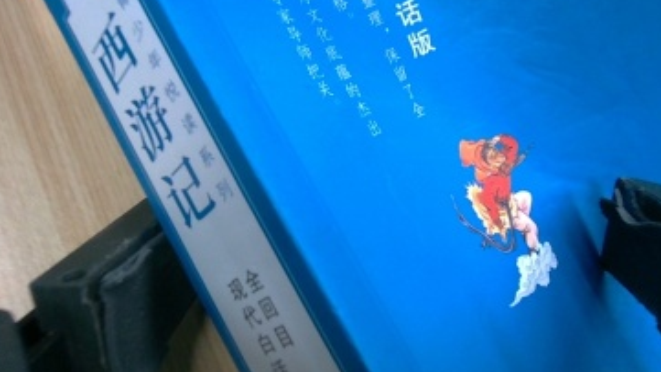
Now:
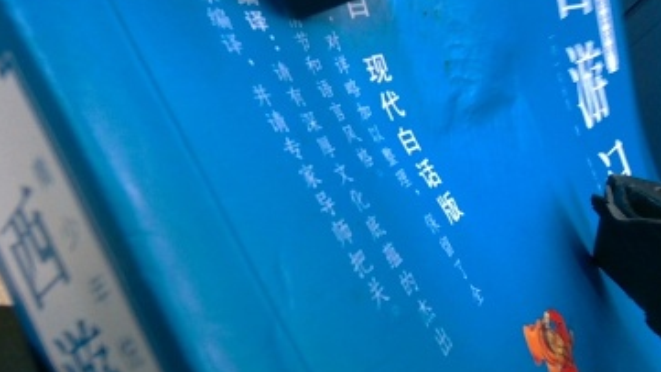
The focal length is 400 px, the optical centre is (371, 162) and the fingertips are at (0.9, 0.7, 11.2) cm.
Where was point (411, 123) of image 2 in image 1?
[426, 26]
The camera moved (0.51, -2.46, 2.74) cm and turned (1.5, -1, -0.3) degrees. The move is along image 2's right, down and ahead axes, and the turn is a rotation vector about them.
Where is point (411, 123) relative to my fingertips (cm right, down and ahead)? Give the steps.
In image 1: (426, 26)
Lens distortion: small
With the camera's turn undone = (426, 26) rotated by (-1.5, 1, 0.3) degrees = (433, 38)
Parallax in y = 38 − 123 = -85 px
Pixels from centre = 38 − 162 = -124 px
Depth = (focal length × move down − pixels from centre × move ahead) / parallax = (400 × (-2.46) − (-124) × 2.74) / (-85) = (-984 − (-339.76)) / (-85) = -644.24 / (-85) = 7.6 cm
Right of the camera = (x − centre x) × depth / focal length = (411 − 371) × 7.6 / 400 = 0.8 cm
Down from the camera = (y − centre y) × depth / focal length = (123 − 162) × 7.6 / 400 = -0.7 cm
From the fingertips = (right, down, depth) − fingertips = (0.8, -0.7, 7.6) − (0.9, 0.7, 11.2) = (-0.1, -1.4, -3.6) cm
Would the fingertips close on that exact spot? no
